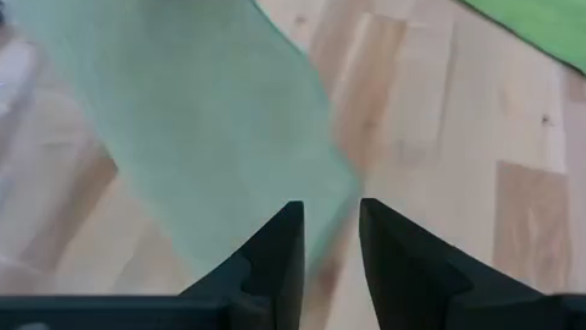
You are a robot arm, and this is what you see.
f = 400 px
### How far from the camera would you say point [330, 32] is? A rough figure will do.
37 centimeters

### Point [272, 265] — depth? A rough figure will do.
7 centimeters

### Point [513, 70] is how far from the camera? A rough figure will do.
33 centimeters

